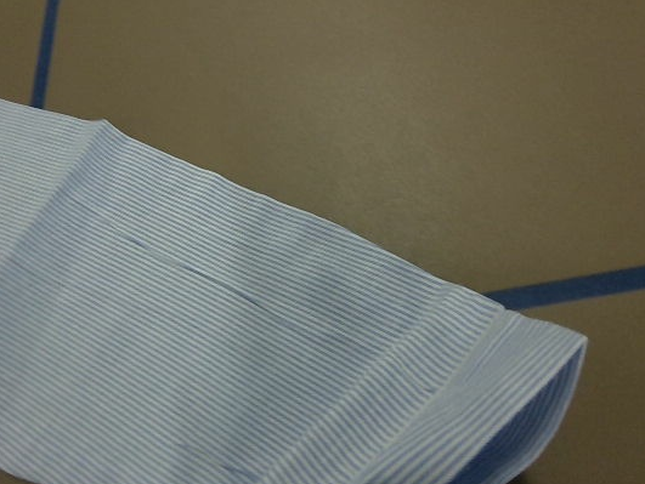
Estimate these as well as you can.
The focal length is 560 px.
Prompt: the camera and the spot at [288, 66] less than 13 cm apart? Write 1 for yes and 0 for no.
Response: 0

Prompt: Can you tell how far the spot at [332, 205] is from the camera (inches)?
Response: The spot at [332, 205] sits about 10.6 in away.

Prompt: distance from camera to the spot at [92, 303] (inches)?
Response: That's 10.5 in.

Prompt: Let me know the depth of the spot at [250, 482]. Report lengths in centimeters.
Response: Close to 22.2 cm.

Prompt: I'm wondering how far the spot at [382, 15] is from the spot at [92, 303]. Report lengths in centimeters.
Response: Looks like 22.1 cm.

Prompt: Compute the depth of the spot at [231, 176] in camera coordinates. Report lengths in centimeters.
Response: Approximately 28.6 cm.

